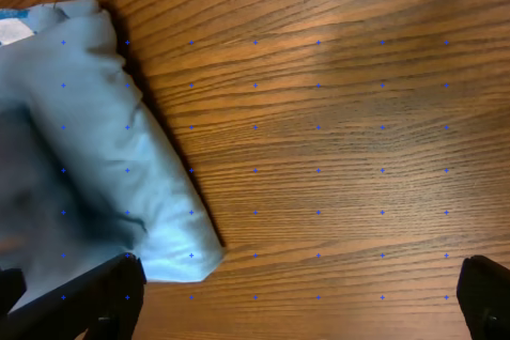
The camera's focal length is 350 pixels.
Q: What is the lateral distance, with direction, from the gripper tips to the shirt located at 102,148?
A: The left/right displacement of the shirt located at 102,148 relative to the tool tip is 14.1 cm left.
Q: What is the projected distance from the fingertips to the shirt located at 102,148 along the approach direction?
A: The along-axis distance from the fingertips to the shirt located at 102,148 works out to 14.9 cm.
